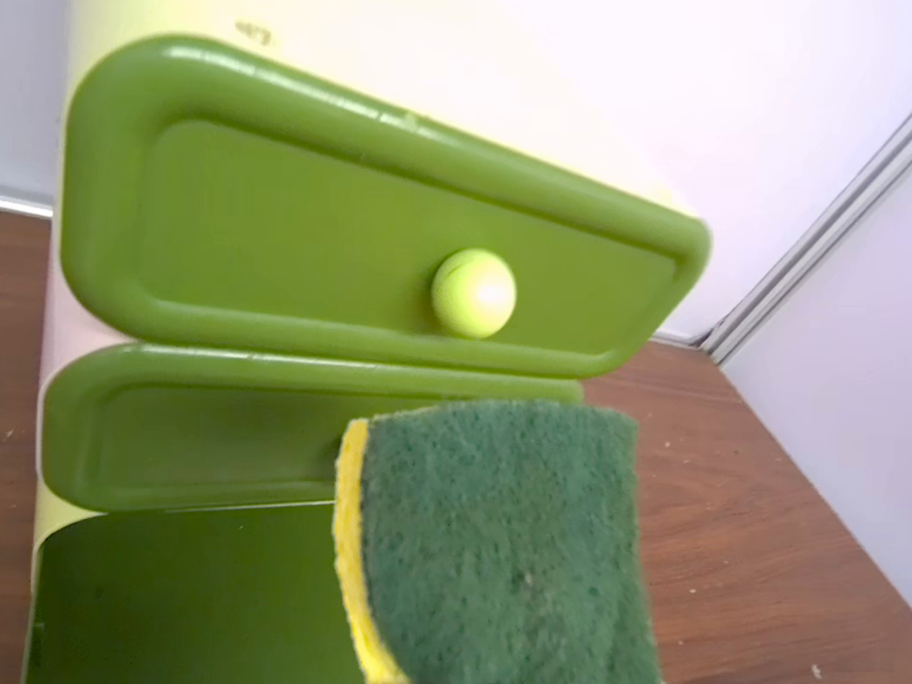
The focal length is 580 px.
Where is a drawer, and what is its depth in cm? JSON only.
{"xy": [272, 207], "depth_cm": 13.2}
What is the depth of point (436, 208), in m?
0.148
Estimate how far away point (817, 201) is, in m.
0.673
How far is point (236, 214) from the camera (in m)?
0.130
